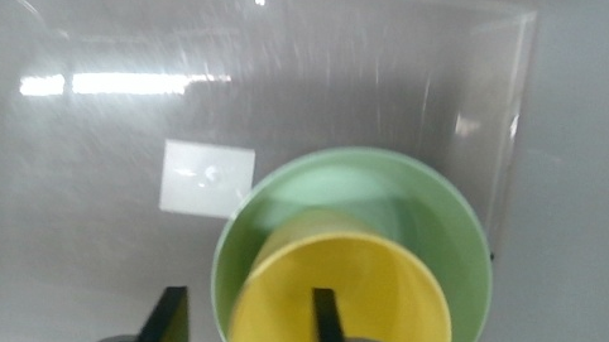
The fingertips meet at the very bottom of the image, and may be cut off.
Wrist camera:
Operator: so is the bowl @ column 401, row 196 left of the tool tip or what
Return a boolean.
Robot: false
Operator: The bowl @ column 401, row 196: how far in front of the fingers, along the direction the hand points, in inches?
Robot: approx. 3.4 inches
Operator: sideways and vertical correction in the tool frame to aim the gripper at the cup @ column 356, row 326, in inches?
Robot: 1.9 inches to the right, 1.1 inches down
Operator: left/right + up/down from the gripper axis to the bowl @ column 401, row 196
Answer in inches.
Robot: 2.9 inches to the right, 1.2 inches up
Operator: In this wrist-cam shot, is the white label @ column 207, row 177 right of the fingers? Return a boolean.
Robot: false
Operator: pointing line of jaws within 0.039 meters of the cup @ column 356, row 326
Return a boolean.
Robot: false
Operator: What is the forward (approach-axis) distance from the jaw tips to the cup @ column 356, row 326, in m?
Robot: approx. 0.066 meters
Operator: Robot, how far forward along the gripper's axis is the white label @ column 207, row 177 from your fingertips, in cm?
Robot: approx. 8.8 centimeters
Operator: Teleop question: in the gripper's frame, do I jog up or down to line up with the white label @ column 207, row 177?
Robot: up
